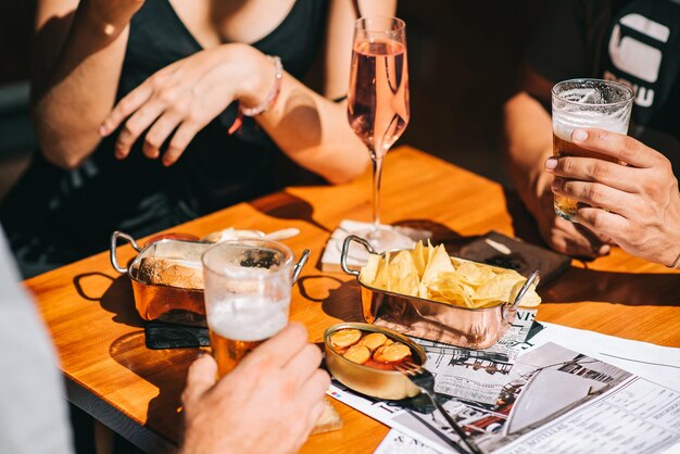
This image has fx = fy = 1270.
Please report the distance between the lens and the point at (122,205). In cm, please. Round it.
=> approximately 155 centimetres
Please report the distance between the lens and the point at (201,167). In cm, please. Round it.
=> approximately 157 centimetres
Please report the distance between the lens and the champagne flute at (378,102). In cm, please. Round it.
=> approximately 118 centimetres
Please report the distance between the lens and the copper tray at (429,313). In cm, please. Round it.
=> approximately 104 centimetres
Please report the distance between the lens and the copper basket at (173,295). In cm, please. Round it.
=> approximately 107 centimetres
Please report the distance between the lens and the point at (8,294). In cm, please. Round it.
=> approximately 75 centimetres
